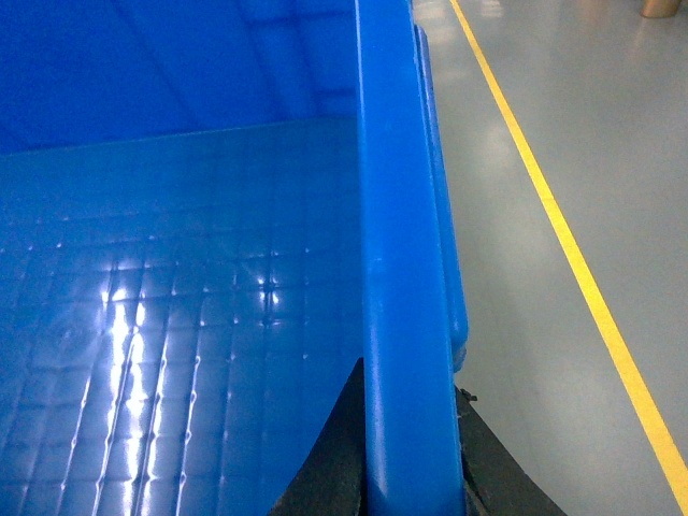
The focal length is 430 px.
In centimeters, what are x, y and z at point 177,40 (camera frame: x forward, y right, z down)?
(23.7, -9.6, -12.6)

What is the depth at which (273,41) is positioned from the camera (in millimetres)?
238

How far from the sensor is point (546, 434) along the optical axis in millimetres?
1084

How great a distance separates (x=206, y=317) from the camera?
0.259m

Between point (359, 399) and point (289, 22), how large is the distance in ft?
0.704

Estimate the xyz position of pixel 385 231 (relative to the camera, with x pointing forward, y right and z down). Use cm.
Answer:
(8.4, 0.7, -0.7)

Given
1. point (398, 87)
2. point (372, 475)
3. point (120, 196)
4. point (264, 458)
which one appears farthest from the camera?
point (120, 196)

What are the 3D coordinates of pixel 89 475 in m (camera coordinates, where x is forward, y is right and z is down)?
(0.230, -0.141, 0.113)

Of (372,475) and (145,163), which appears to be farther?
(145,163)

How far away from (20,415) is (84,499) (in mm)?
68

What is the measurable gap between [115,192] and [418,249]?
0.292m

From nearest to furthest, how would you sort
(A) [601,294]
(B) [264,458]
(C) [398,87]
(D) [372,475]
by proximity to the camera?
(D) [372,475] < (C) [398,87] < (B) [264,458] < (A) [601,294]

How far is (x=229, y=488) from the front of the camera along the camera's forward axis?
21.6cm

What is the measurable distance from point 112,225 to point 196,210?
61 mm

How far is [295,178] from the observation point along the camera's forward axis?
287 millimetres

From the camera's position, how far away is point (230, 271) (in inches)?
10.64

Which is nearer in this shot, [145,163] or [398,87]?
[398,87]

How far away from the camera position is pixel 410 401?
7.2 centimetres

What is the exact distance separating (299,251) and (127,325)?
116 millimetres

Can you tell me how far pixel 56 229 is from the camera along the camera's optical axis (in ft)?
0.985

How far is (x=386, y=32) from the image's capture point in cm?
10.8

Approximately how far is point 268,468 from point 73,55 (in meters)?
0.255

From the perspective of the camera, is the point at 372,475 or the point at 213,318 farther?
the point at 213,318
